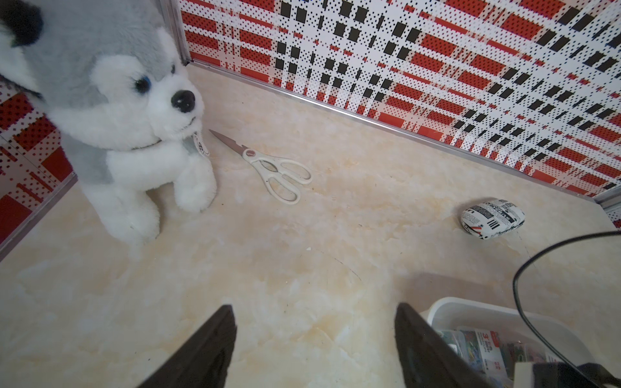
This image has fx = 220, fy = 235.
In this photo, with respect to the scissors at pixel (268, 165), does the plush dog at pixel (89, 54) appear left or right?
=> Left
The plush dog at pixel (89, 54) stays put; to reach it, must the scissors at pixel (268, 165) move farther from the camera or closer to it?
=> Closer
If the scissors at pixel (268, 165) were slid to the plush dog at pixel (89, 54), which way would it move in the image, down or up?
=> Up
